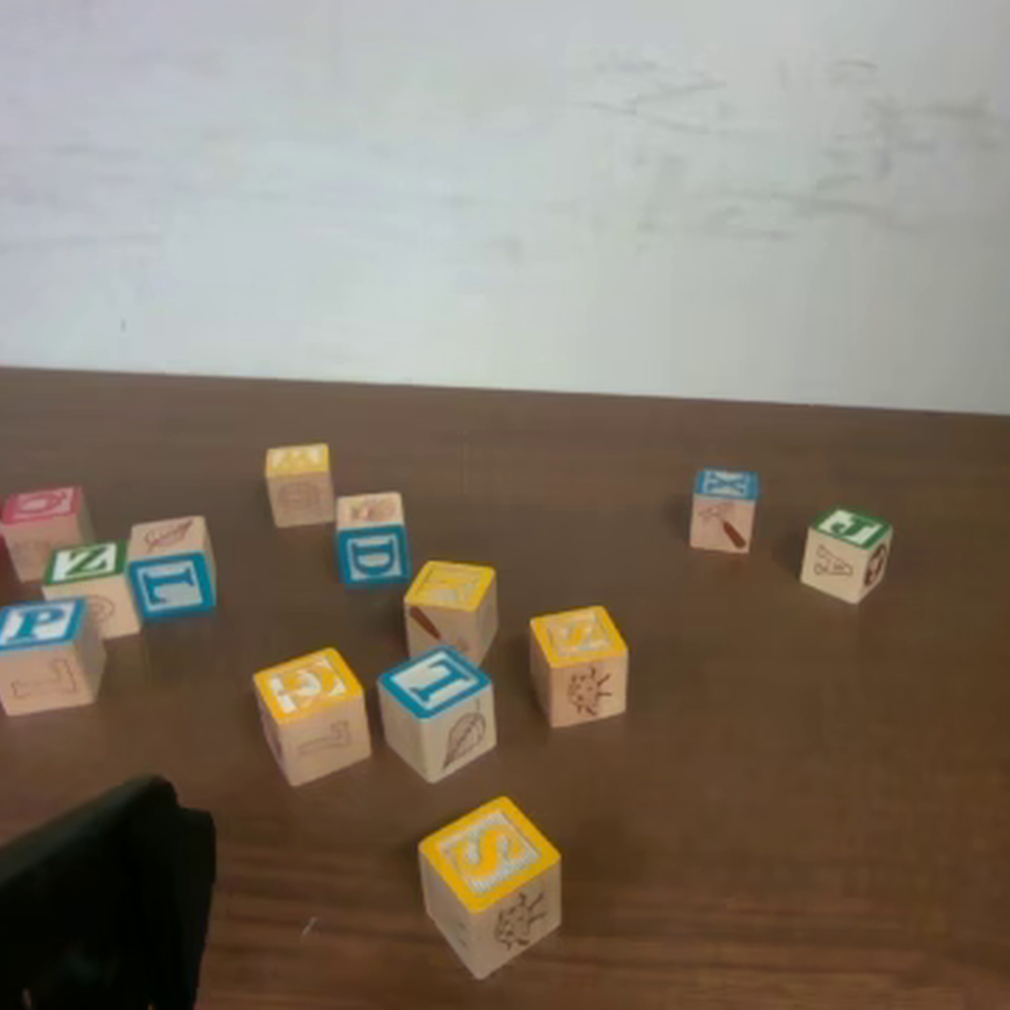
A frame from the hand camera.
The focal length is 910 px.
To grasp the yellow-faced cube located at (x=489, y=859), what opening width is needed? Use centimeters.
~4.0 centimeters
